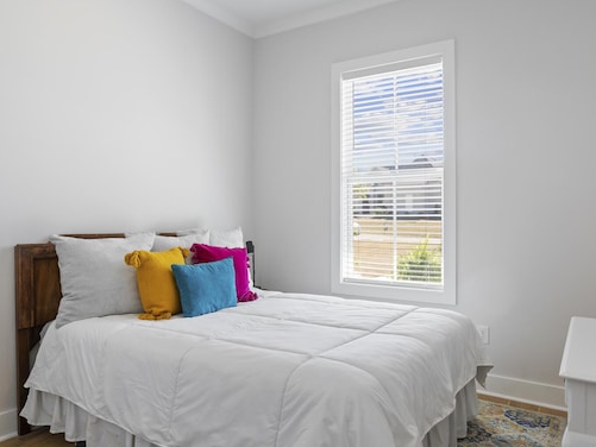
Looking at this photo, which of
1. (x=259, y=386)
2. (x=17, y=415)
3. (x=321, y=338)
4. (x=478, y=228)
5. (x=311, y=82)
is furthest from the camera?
(x=311, y=82)

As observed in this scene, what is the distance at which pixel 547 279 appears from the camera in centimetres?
287

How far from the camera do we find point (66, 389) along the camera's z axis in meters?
2.27

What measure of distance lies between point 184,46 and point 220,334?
245 cm

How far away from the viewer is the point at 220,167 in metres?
3.91

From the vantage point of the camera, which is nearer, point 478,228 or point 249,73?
point 478,228

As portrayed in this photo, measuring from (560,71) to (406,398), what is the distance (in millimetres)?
2352

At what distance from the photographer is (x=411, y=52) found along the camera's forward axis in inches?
132

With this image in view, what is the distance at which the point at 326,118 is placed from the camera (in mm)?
3805

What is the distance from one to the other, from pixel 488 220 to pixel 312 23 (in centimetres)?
218

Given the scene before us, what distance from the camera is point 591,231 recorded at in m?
2.74

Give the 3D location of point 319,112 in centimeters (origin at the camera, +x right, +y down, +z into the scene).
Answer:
(18, -93, 384)

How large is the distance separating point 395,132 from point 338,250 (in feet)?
3.39

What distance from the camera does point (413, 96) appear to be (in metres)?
3.42

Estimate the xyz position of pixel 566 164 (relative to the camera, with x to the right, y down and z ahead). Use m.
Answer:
(1.68, -0.37, 2.82)

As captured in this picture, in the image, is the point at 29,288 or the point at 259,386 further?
the point at 29,288

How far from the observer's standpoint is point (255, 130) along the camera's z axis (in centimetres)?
424

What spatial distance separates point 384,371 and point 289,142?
2.72 metres

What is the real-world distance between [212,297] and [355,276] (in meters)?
1.46

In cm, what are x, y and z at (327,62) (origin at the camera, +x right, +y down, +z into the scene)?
(25, -133, 380)

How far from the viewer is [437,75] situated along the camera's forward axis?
3.31 metres

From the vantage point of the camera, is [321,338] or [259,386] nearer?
[259,386]

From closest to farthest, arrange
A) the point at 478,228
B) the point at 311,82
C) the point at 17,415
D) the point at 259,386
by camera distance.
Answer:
1. the point at 259,386
2. the point at 17,415
3. the point at 478,228
4. the point at 311,82
